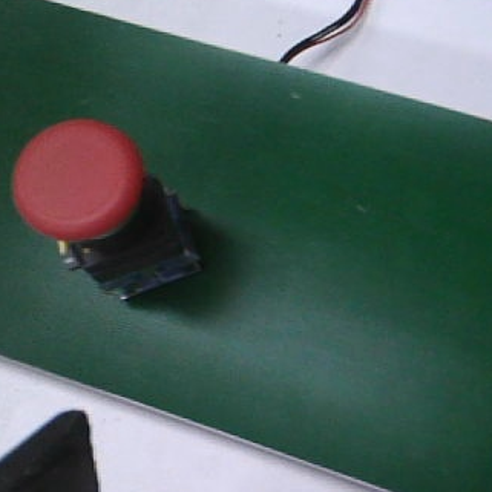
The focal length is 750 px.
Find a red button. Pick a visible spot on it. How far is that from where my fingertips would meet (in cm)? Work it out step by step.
Where the fingertips would meet: pixel (353, 460), depth ≈ 11.7 cm
Red button: pixel (78, 178), depth ≈ 21.0 cm
Forward = object depth - fingertip depth = 21.0 - 11.7 = 9.3 cm
Right of the fingertips ≈ -7.4 cm
Down from the fingertips ≈ -5.3 cm
Distance = √(forward² + right² + down²) = √(9.3² + (-7.4)² + (-5.3)²) = 13.0 cm
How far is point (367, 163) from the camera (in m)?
0.295
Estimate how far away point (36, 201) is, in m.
0.208
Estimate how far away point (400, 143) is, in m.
0.297
